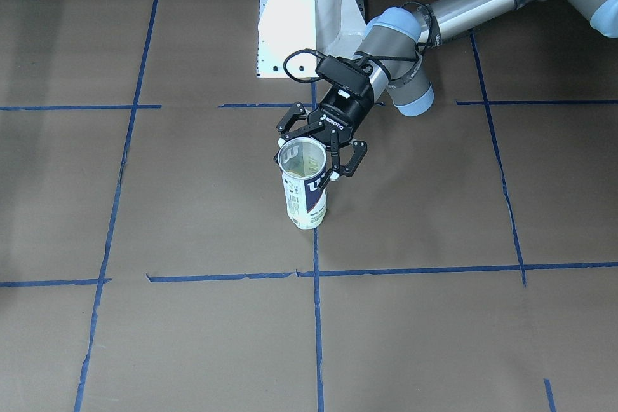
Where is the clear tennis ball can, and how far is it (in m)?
(302, 160), 0.764 m
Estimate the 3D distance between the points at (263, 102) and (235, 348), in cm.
53.8
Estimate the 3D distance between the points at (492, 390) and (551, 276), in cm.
25.2
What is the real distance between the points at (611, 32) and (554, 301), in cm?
48.9
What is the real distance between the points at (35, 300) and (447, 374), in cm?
74.8
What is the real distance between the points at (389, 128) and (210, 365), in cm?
60.5
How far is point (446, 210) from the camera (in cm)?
89.8
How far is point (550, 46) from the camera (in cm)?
110.8
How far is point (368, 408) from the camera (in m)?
0.746
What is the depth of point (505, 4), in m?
0.842
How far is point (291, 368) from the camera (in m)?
0.761
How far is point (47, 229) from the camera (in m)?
0.845
